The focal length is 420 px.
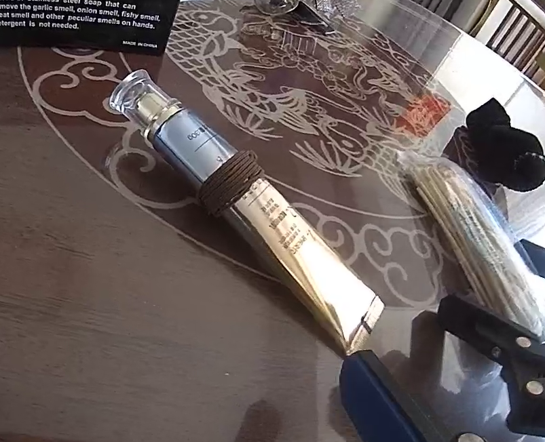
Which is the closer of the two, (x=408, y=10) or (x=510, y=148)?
(x=510, y=148)

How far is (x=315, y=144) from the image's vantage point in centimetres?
22.1

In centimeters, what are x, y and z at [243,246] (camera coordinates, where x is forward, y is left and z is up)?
(16.3, 1.1, -1.0)

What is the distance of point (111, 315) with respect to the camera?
0.407 ft

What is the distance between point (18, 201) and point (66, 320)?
5.0cm

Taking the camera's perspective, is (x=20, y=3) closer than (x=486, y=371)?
Yes

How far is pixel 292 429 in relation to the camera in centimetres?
12.9

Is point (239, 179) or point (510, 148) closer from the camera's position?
point (239, 179)

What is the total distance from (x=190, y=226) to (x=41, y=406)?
0.280 ft

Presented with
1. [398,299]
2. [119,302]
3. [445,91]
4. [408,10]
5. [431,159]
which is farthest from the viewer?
[408,10]

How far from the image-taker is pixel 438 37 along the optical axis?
503 millimetres

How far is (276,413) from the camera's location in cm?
13.0

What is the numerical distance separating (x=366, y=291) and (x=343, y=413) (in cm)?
5.2

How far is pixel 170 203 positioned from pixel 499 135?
0.253 meters

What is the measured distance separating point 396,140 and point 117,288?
204mm

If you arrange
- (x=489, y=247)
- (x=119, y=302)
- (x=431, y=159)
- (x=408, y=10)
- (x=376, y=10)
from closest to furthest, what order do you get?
1. (x=119, y=302)
2. (x=489, y=247)
3. (x=431, y=159)
4. (x=376, y=10)
5. (x=408, y=10)

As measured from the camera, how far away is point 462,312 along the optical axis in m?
0.175

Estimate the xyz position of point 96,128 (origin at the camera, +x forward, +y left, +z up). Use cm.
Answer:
(16.5, 7.5, 4.1)

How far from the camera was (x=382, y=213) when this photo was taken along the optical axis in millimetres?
214

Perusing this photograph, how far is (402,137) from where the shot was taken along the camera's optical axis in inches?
10.71

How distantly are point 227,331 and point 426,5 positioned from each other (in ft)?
9.426

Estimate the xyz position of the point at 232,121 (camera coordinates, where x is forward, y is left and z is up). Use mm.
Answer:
(204, 19, 49)

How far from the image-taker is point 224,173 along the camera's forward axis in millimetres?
149
